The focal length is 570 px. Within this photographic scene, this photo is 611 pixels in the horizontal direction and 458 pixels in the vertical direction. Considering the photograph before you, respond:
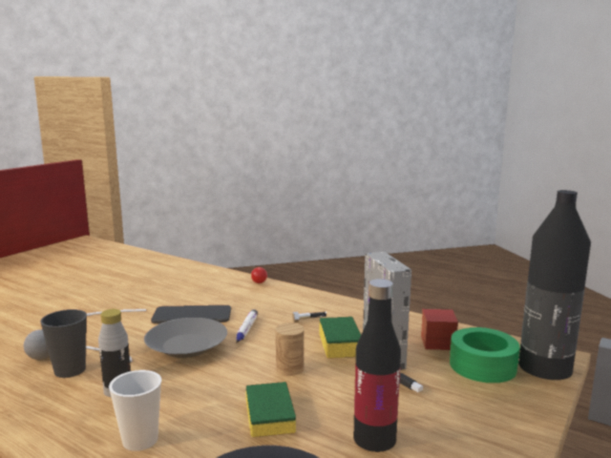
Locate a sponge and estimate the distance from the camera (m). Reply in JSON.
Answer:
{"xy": [270, 409], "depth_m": 0.814}

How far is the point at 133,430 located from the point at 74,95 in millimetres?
1732

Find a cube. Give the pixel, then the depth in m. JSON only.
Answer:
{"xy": [438, 328], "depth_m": 1.038}

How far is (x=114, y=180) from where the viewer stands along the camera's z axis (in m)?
2.178

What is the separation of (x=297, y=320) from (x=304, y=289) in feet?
0.619

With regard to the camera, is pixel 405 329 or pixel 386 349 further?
pixel 405 329

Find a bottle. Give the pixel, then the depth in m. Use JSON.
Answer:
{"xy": [377, 374], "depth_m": 0.734}

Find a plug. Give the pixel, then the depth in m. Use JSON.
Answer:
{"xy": [410, 383], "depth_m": 0.912}

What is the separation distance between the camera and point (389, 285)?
0.723 meters

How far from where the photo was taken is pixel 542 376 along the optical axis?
950mm

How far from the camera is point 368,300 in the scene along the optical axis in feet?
3.347

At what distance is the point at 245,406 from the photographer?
0.867 m

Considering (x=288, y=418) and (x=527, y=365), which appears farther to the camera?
(x=527, y=365)

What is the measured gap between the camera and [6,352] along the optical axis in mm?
1035

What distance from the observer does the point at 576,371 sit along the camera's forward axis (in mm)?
974

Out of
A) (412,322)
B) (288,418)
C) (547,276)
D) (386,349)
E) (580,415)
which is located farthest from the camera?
(580,415)

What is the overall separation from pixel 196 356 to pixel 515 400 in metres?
0.543

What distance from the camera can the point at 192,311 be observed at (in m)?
1.196

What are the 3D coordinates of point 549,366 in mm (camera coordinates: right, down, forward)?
(405, 229, 941)

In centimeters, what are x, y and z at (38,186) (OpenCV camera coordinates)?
(-76.6, -12.2, 162.9)

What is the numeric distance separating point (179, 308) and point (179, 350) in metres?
0.186
